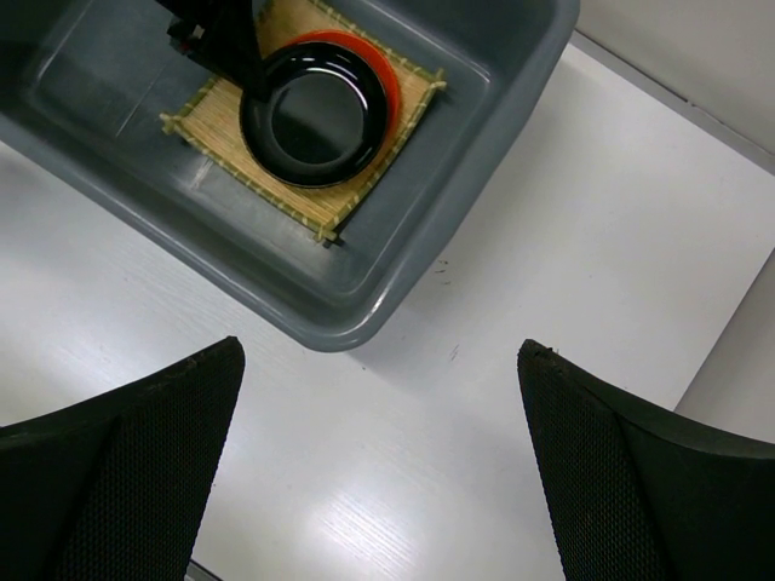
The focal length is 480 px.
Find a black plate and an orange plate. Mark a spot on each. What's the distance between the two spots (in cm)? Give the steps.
Black plate: pixel (319, 130), depth ≈ 50.3 cm
Orange plate: pixel (351, 41), depth ≈ 50.1 cm
Offset in the image plane ≈ 10.0 cm
Depth offset = 50.3 - 50.1 = 0.2 cm
Distance = √(offset in the image plane² + depth offset²) = √(10.0² + 0.2²) = 10.0 cm
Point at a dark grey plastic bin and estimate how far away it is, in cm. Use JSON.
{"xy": [92, 72], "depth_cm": 51.9}
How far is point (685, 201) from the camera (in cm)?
52.6
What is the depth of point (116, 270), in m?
0.512
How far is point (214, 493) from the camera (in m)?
0.501
